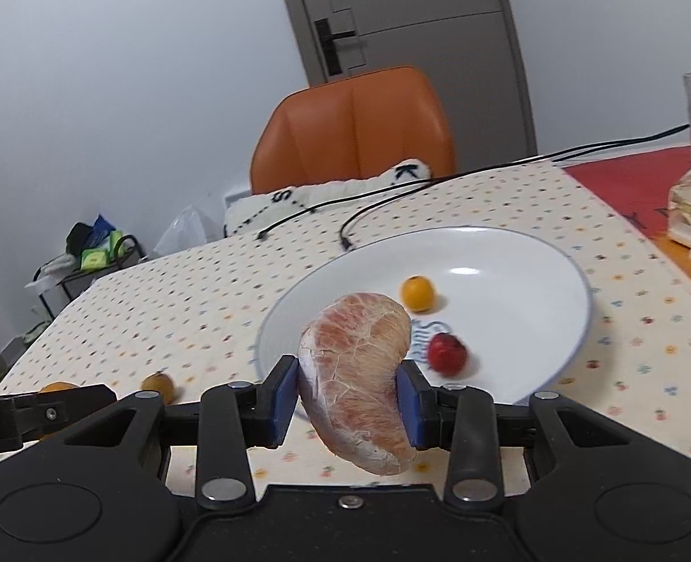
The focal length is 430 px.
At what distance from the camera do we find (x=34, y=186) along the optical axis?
1744 millimetres

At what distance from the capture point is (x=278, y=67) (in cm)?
153.8

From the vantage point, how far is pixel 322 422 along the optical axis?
118 mm

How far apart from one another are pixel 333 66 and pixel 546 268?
1521 millimetres

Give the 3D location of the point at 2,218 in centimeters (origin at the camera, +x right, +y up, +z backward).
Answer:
(-192.7, 32.9, -181.7)

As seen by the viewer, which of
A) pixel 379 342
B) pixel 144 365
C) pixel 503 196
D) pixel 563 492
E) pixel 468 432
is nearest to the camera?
pixel 563 492

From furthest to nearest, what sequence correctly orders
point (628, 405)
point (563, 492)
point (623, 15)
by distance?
1. point (623, 15)
2. point (628, 405)
3. point (563, 492)

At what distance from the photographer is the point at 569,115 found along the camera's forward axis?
1249mm

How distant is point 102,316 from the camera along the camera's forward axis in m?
0.472

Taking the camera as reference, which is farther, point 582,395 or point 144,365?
point 144,365

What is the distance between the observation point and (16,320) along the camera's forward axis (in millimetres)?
2138

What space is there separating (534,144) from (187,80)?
1488 millimetres

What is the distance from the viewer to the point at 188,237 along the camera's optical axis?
160.9cm

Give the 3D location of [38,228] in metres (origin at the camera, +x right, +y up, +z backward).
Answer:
(-1.641, 0.263, -1.852)

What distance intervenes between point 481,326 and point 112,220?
2005mm

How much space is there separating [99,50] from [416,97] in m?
1.544

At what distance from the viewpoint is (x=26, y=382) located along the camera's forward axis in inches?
14.74

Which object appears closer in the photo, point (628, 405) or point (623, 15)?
point (628, 405)

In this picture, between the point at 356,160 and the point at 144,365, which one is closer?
the point at 144,365

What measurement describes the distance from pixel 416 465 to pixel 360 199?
435 mm

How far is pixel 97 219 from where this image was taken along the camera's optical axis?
1.823 meters

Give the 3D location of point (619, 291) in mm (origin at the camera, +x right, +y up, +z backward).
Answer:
(191, -9, -257)

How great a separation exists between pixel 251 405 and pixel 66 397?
10.2cm
